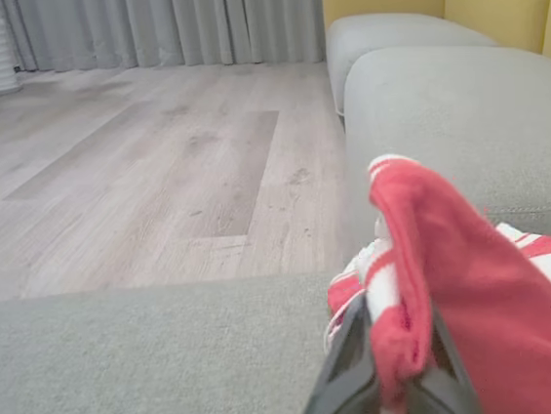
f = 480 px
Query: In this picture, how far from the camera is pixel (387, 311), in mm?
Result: About 91 millimeters
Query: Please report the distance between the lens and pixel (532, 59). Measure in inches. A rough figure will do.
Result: About 45 inches
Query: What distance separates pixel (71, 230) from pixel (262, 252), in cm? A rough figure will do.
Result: About 51 centimeters
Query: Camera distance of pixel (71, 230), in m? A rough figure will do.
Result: About 1.31 meters
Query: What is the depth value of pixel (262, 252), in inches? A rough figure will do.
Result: About 44 inches
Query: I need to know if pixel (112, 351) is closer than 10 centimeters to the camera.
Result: No
